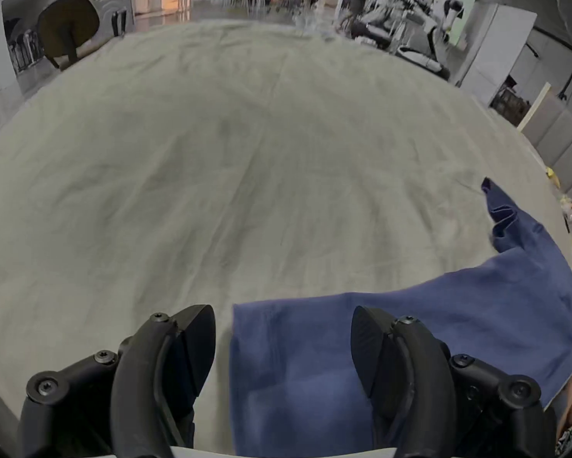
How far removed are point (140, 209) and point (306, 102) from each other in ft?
0.77

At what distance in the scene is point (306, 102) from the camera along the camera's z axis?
25.4 cm

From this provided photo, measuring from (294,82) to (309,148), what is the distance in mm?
161

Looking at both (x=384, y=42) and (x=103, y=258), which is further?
(x=384, y=42)

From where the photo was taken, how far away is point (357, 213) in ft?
0.58

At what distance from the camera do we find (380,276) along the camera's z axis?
5.89 inches

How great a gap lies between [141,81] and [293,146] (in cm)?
28.9

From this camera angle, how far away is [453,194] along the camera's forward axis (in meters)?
0.22

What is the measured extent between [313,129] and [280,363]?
0.22m

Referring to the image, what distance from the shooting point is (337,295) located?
13.7cm

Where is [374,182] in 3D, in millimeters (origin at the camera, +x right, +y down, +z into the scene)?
(85, -43, 197)

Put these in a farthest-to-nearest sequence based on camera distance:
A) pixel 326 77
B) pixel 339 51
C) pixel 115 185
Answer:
pixel 339 51, pixel 326 77, pixel 115 185

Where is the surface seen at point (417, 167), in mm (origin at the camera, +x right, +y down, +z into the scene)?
(158, -70, 225)

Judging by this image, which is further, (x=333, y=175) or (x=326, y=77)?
(x=326, y=77)

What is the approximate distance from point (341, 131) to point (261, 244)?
16.8 centimetres

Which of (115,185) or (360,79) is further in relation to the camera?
(360,79)

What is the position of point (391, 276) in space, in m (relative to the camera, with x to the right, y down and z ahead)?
(0.079, 0.036, 0.151)

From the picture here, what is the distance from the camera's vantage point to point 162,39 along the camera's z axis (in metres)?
0.38

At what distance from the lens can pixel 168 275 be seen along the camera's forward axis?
0.425 feet

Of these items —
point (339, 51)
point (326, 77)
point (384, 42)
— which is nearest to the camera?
point (326, 77)

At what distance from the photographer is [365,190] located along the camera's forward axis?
0.19 m

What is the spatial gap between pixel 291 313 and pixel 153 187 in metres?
0.14

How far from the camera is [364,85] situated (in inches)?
12.93
